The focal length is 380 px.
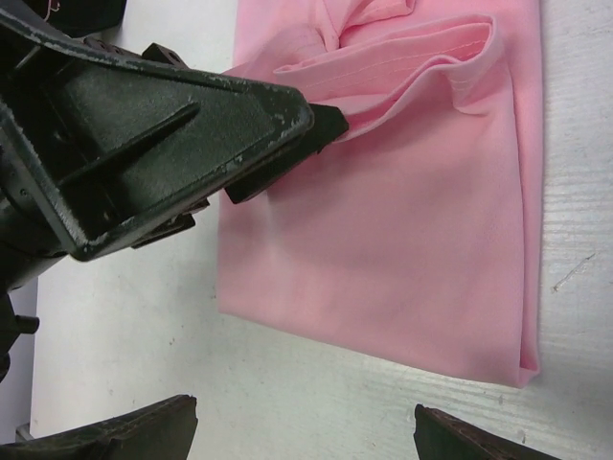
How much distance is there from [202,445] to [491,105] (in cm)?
35.1

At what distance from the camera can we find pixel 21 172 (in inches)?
4.23

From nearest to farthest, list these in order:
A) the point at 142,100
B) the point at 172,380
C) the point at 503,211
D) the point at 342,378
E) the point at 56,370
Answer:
the point at 142,100 → the point at 503,211 → the point at 342,378 → the point at 172,380 → the point at 56,370

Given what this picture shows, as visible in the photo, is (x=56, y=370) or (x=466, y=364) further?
(x=56, y=370)

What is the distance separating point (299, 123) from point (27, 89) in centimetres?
8.2

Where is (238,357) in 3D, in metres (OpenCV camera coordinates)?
(-0.052, 0.100, 0.292)

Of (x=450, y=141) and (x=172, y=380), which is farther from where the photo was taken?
(x=172, y=380)

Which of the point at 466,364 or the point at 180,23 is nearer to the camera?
the point at 466,364

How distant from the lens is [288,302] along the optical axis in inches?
9.91

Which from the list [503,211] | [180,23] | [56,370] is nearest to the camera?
[503,211]

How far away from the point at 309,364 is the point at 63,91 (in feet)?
0.660

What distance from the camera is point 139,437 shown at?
88 mm

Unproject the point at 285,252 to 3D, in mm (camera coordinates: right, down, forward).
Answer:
(-12, 16, 248)

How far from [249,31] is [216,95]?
6.73 inches

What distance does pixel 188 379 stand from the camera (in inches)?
13.45

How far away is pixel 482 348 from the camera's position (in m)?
0.175

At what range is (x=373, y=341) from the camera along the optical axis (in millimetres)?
213

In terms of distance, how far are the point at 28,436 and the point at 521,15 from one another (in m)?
0.938

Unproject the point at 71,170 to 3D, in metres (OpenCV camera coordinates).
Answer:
(-0.069, -0.017, 0.110)

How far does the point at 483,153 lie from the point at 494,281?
0.057 meters

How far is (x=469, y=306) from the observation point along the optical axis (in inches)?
6.95

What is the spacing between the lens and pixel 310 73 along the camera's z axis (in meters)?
0.187

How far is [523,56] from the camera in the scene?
0.487 feet
